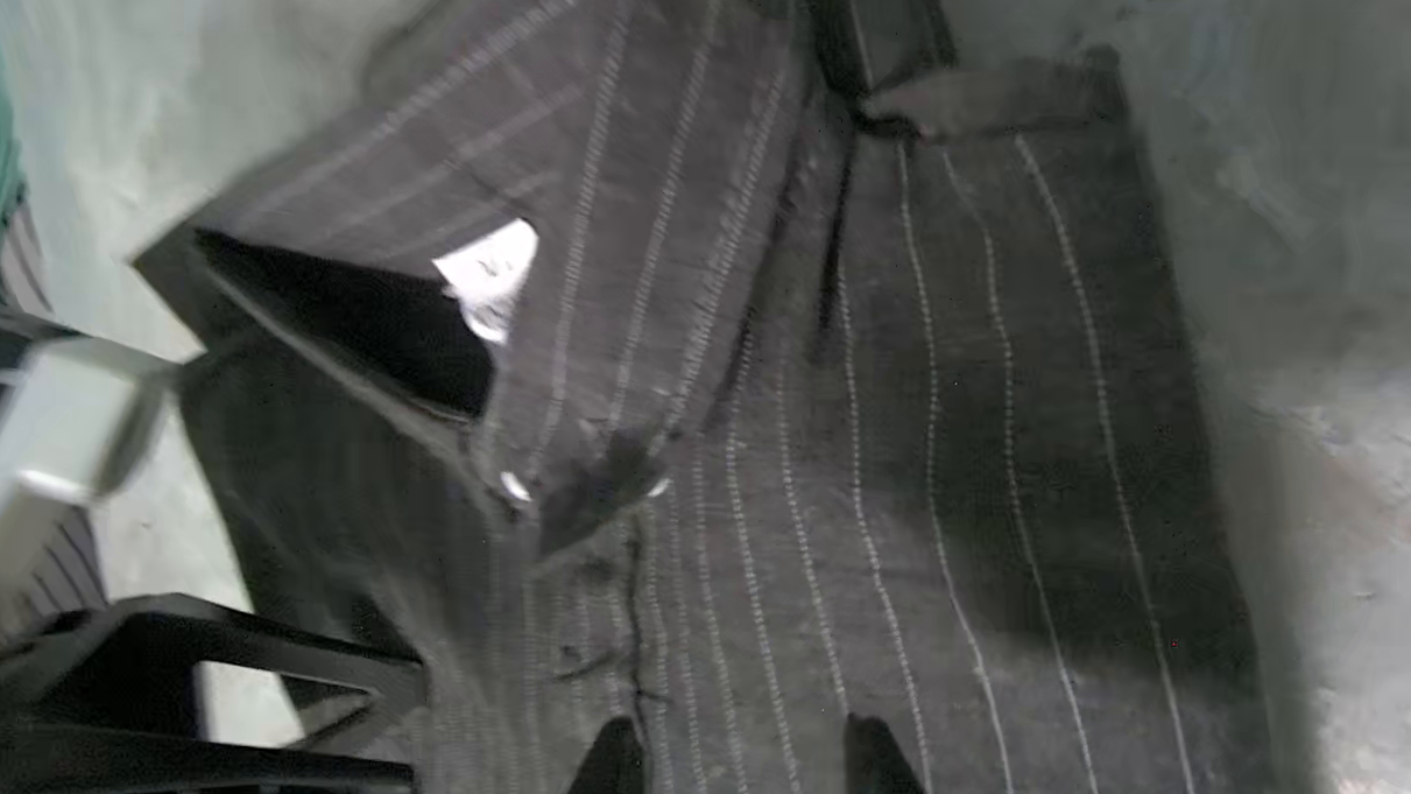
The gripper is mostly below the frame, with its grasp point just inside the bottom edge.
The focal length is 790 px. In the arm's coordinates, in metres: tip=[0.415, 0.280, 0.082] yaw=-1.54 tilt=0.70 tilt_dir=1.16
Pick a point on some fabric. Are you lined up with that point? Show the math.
Fabric: at (818, 470)
Spot straight below the gripper: (906, 576)
Error right in the image ~ -0.016 m
Error up in the image ~ 0.015 m
Image right, in the arm's axes = (cos(yaw), sin(yaw)) = (cos(-1.54), sin(-1.54)) = (0.031, -1.000)
Image up, in the arm's axes = (-sin(yaw), cos(yaw)) = (1.000, 0.031)
Move = error right * image right + error up * image up = -0.016 * (0.031, -1.000) + 0.015 * (1.000, 0.031) = (0.015, 0.016) m
Goal = tip + move = (0.415, 0.280) + (0.015, 0.016) = (0.430, 0.296) m
Distance to move = sqrt(0.015**2 + 0.016**2) = 0.022 m
Lined up (within 0.02 m)? 0.022 >= 0.02, so no
